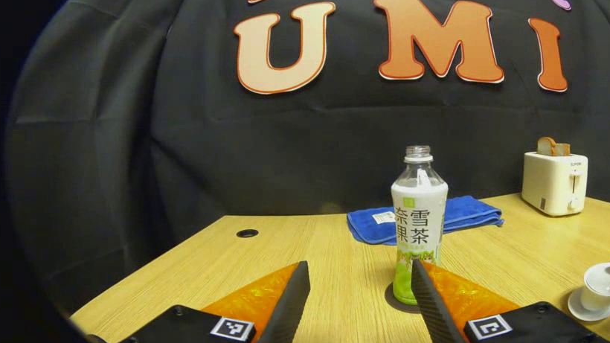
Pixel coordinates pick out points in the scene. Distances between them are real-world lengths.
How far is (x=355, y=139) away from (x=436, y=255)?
0.459 m

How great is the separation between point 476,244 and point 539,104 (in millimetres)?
600

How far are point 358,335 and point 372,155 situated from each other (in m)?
0.514

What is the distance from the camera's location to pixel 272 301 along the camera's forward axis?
0.104 m

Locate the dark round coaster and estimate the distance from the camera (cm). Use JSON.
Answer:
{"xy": [391, 297], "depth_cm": 26.1}

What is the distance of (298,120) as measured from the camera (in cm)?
66.1

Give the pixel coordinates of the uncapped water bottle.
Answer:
[418, 223]

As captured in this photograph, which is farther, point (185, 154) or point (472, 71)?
point (185, 154)

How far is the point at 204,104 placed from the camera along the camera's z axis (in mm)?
754

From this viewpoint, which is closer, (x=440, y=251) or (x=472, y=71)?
(x=440, y=251)

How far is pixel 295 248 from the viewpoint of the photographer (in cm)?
46.5

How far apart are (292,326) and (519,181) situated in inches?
31.75

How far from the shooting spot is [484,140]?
530 mm

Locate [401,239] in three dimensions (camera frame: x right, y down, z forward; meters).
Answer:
(0.100, 0.085, 0.231)

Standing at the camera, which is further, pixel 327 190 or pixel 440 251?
pixel 327 190

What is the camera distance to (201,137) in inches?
30.28

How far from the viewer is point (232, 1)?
0.712 meters

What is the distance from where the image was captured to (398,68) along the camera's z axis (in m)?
0.542

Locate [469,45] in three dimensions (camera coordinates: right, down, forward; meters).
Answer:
(0.443, -0.414, 0.464)

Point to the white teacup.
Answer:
(607, 279)
